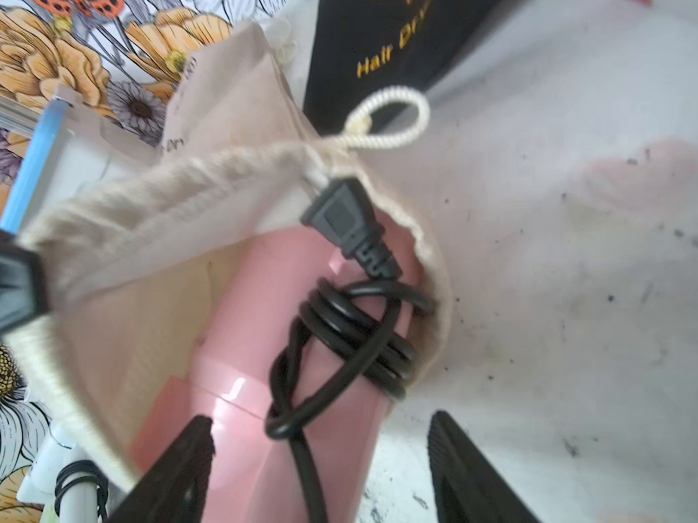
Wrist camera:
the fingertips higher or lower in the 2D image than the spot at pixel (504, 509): higher
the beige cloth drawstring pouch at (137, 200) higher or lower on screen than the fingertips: higher
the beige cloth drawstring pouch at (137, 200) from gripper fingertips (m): 0.080
